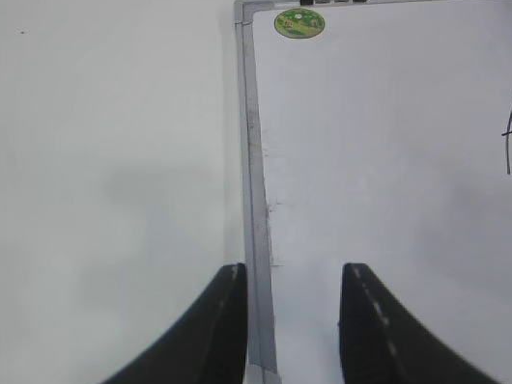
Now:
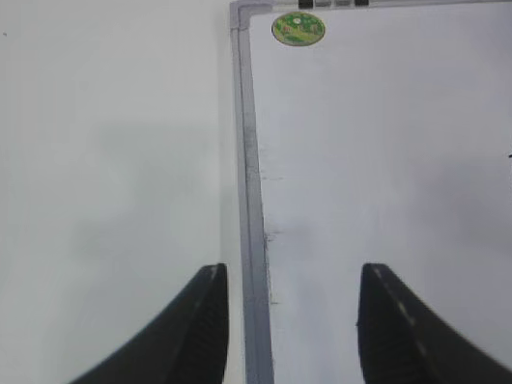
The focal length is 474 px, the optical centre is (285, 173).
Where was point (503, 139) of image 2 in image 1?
[496, 120]
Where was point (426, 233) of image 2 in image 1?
[422, 203]
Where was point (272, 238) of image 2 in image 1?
[274, 209]
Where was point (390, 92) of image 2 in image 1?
[388, 78]
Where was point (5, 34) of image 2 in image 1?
[22, 30]
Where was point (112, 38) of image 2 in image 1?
[123, 33]
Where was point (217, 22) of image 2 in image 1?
[223, 18]
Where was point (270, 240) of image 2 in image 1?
[271, 211]
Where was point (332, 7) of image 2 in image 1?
[332, 3]
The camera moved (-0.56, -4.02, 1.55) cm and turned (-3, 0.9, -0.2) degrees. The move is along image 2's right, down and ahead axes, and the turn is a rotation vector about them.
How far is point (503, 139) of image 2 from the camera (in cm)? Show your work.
Match in image 1: (496, 120)
Lens distortion: small
Corrected for the turn = (496, 120) rotated by (3, -0.9, 0.2) degrees = (489, 96)
Parallax in y = 96 − 139 = -43 px
Pixels from centre = 96 − 173 = -77 px
Depth = (focal length × move down − pixels from centre × move ahead) / parallax = (474 × (-4.02) − (-77) × 1.55) / (-43) = (-1905.48 − (-119.35)) / (-43) = -1786.13 / (-43) = 41.5 cm
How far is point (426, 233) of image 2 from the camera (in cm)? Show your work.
Match in image 1: (422, 203)
Lens distortion: small
Corrected for the turn = (422, 203) rotated by (3, -0.9, 0.2) degrees = (414, 179)
Parallax in y = 179 − 233 = -54 px
Pixels from centre = 179 − 173 = 6 px
Depth = (focal length × move down − pixels from centre × move ahead) / parallax = (474 × (-4.02) − 6 × 1.55) / (-54) = (-1905.48 − 9.3) / (-54) = -1914.78 / (-54) = 35.5 cm
